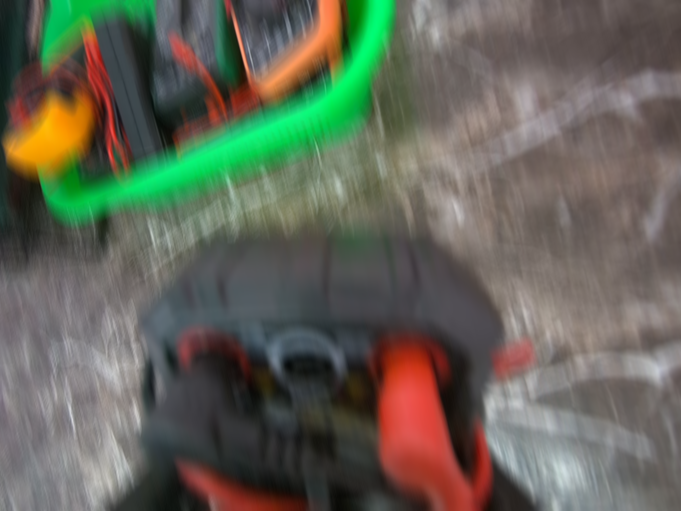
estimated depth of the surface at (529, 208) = 8.8 inches
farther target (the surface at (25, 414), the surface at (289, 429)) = the surface at (25, 414)
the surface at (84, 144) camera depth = 9.1 inches
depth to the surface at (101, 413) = 14.2 inches
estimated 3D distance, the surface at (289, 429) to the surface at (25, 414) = 25.4 inches
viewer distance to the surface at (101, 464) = 13.9 inches
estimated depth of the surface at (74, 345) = 15.5 inches
